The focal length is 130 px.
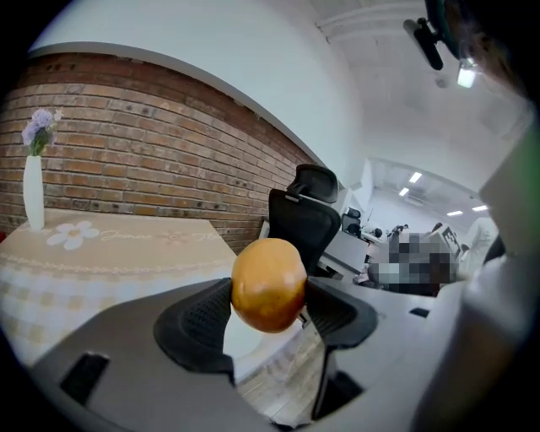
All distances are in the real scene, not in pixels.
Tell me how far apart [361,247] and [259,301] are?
139.7 cm

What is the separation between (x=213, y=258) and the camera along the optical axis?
357 millimetres

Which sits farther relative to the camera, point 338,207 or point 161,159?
point 338,207

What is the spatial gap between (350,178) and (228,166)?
212.7 centimetres

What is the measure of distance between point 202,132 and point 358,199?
3874 millimetres

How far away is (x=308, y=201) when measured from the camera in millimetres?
631

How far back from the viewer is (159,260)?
0.26 m

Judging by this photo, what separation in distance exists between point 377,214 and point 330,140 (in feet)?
17.12

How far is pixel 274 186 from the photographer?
3.522ft

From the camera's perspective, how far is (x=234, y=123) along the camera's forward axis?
0.66 meters

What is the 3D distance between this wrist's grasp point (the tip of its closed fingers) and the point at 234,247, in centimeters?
97.4

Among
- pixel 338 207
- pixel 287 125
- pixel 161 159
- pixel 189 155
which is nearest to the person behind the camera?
pixel 161 159

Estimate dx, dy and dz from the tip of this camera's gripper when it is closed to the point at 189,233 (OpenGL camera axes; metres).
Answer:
(-0.321, -0.012, -0.333)

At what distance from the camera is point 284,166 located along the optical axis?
107.6cm

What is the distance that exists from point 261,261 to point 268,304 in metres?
0.03

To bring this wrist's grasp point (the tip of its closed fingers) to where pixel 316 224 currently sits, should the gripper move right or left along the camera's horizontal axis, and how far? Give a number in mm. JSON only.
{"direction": "right", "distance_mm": 223}

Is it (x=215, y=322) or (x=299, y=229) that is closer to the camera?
(x=215, y=322)

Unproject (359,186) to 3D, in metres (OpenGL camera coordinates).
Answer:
(1.650, 0.562, -2.046)

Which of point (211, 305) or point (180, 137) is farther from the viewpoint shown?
point (180, 137)

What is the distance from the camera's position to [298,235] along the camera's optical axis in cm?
71.4

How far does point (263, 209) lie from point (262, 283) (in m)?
1.01

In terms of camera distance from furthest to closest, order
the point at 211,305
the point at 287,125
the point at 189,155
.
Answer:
the point at 287,125 → the point at 189,155 → the point at 211,305

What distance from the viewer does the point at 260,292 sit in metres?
0.08

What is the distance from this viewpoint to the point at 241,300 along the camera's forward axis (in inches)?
3.15

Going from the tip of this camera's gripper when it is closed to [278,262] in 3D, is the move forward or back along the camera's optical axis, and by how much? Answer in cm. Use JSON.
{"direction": "back", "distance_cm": 1.9}

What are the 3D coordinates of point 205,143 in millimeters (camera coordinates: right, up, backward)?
(-358, 400, -603)

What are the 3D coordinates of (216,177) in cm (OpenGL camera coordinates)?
(-32.6, 23.5, -71.9)
